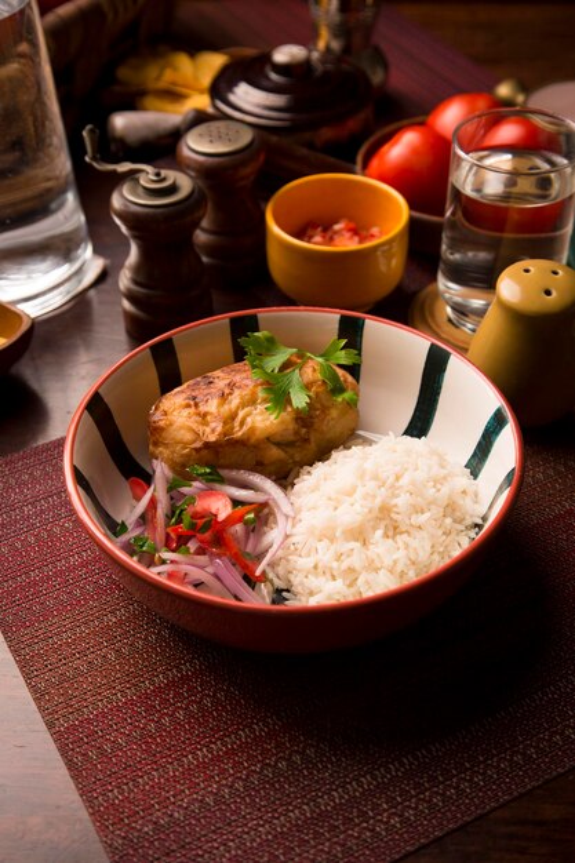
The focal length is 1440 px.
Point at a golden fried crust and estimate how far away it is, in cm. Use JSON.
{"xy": [247, 423], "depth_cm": 70.1}
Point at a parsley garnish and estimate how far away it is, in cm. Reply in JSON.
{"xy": [291, 377], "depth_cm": 71.5}
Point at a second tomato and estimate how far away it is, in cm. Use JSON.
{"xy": [415, 167], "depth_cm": 86.4}
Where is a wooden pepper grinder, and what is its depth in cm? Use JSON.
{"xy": [156, 246], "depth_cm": 78.7}
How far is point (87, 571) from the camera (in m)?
0.690
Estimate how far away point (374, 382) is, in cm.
76.1
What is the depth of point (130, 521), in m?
0.697
